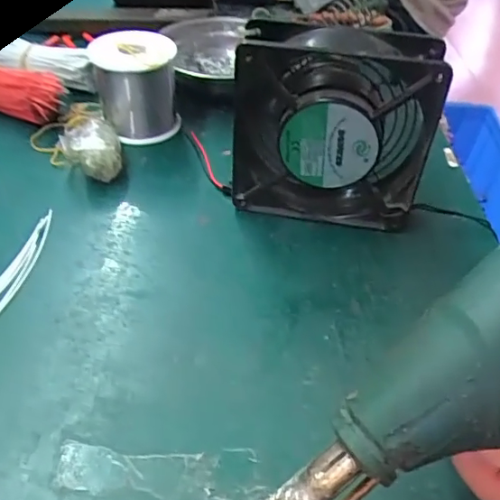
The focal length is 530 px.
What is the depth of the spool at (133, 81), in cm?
42.2
